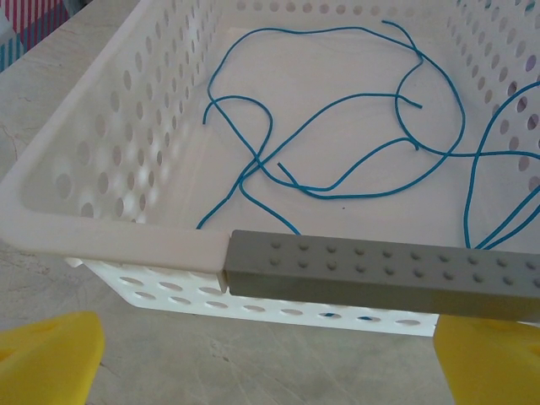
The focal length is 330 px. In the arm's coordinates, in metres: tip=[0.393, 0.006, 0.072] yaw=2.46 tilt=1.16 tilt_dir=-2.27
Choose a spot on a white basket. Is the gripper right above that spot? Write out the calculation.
White basket: pixel (110, 143)
Where the gripper would land: (268, 329)
Gap right in the image: about -0.063 m
Gap up in the image: about 0.073 m
Image right, in the arm's axes = (cos(yaw), sin(yaw)) = (cos(2.46), sin(2.46)) = (-0.777, 0.630)
Image up, in the arm's axes = (-sin(yaw), cos(yaw)) = (-0.630, -0.777)
Move = gap right * image right + gap up * image up = -0.063 * (-0.777, 0.630) + 0.073 * (-0.630, -0.777) = (0.003, -0.096) m
Goal = tip + move = (0.393, 0.006) + (0.003, -0.096) = (0.396, -0.090) m
Distance to move = sqrt(0.003^2 + (-0.096)^2) = 0.096 m
Lined up (within 0.02 m)? 0.096 >= 0.02, so no
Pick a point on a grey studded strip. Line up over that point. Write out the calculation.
Grey studded strip: pixel (380, 273)
Where the gripper would land: (268, 329)
Gap right in the image: about 0.023 m
Gap up in the image: about 0.000 m
Image right, in the arm's axes = (cos(yaw), sin(yaw)) = (cos(2.46), sin(2.46)) = (-0.777, 0.630)
Image up, in the arm's axes = (-sin(yaw), cos(yaw)) = (-0.630, -0.777)
Move = gap right * image right + gap up * image up = 0.023 * (-0.777, 0.630) + 0.000 * (-0.630, -0.777) = (-0.018, 0.014) m
Goal = tip + move = (0.393, 0.006) + (-0.018, 0.014) = (0.375, 0.020) m
Distance to move = sqrt((-0.018)^2 + 0.014^2) = 0.023 m
Lined up before the move (within 0.02 m)? 0.023 >= 0.02, so no
